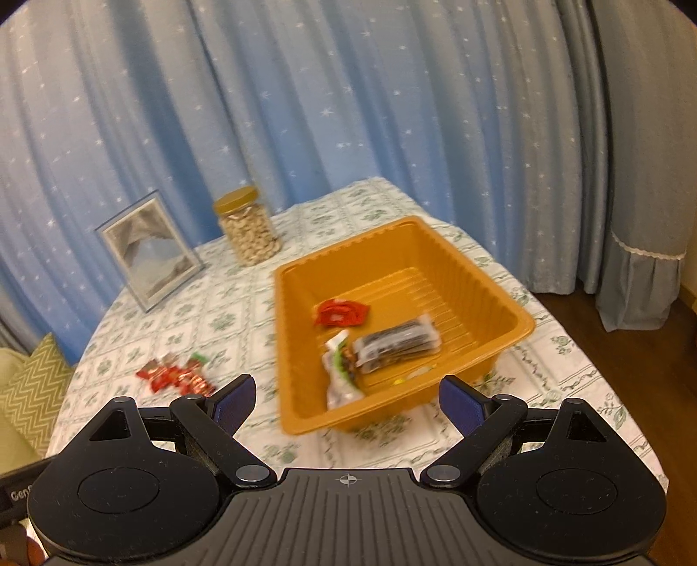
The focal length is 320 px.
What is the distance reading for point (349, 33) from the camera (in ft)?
2.194

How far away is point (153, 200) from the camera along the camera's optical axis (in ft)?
1.985

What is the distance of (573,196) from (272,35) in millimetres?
1144

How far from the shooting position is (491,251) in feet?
3.410

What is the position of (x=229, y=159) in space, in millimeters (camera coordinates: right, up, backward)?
(-308, 374, -761)

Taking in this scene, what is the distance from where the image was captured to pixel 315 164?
86.9 cm

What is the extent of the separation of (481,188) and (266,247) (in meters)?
0.674

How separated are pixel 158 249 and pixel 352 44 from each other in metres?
0.729

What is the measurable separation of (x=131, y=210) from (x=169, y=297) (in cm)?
21.4

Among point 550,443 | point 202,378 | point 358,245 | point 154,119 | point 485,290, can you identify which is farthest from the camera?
point 154,119

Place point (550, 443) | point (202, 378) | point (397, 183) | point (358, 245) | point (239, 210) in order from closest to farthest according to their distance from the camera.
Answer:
point (550, 443), point (202, 378), point (358, 245), point (239, 210), point (397, 183)

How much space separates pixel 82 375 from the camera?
51.3cm

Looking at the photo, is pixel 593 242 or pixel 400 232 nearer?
pixel 400 232

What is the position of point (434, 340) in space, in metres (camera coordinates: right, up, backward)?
(0.087, -0.039, -0.315)

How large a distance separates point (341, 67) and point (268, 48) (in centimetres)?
21.2

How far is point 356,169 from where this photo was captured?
84.8 cm

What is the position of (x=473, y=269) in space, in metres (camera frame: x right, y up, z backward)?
(0.124, 0.032, -0.304)

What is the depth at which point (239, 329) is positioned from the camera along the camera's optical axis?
0.468 m

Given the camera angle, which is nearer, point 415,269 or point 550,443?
point 550,443

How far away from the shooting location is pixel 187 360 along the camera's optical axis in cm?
44.8

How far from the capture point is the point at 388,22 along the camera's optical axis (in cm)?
66.1

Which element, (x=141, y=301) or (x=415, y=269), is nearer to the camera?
(x=415, y=269)

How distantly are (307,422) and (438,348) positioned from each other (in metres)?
0.155
